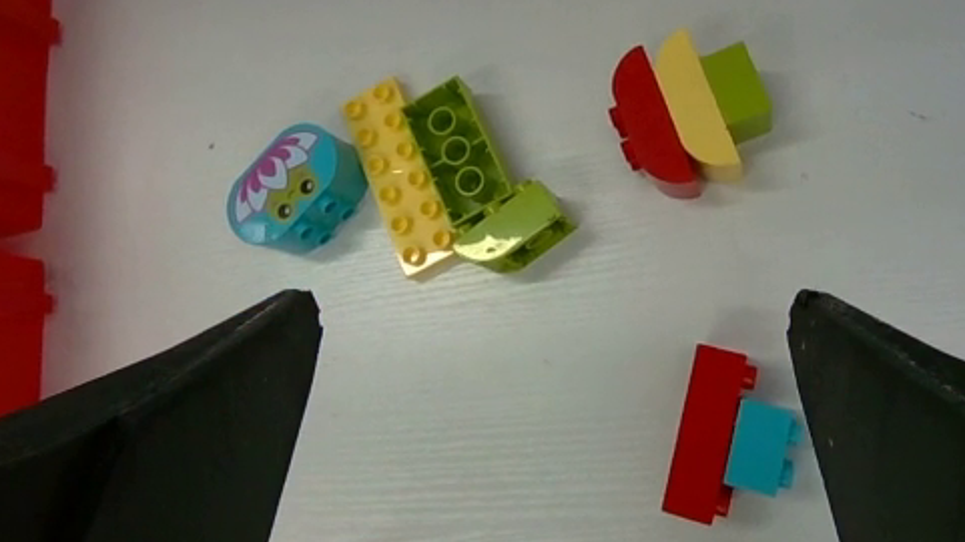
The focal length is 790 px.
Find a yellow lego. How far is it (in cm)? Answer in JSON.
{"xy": [406, 195], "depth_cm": 36.6}
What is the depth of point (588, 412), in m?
0.33
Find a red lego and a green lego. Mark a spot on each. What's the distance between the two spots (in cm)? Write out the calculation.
Red lego: at (697, 496), depth ≈ 28.8 cm
Green lego: at (745, 105), depth ≈ 31.4 cm
Difference across the image ≈ 14.8 cm
Depth difference = 31.4 - 28.8 = 2.6 cm
Distance = √(difference across the image² + depth difference²) = √(14.8² + 2.6²) = 15.0 cm
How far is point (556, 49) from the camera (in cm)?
37.3
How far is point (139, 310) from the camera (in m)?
0.40
